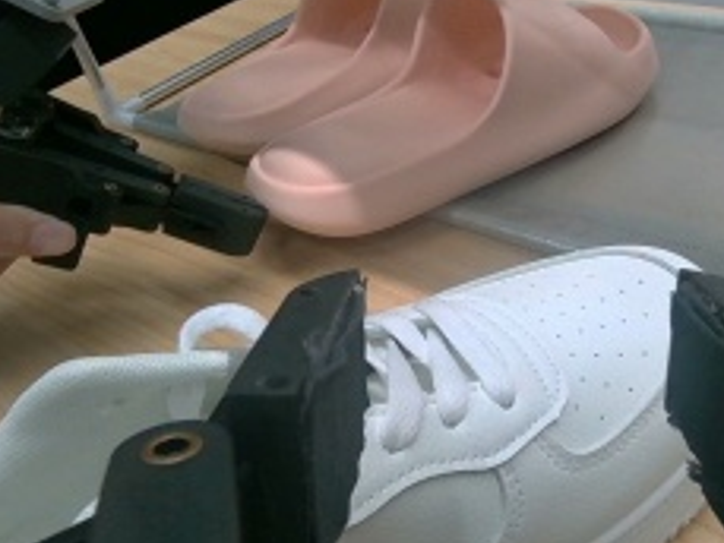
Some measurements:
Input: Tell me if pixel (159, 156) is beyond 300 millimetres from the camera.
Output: Yes
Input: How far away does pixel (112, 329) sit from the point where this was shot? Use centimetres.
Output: 33.6 centimetres
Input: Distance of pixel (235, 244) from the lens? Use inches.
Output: 12.5 inches
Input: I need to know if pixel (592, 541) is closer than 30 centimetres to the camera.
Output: Yes
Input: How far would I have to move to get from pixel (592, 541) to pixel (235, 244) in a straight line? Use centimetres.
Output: 20.4 centimetres
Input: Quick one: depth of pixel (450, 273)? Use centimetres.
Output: 31.0 centimetres
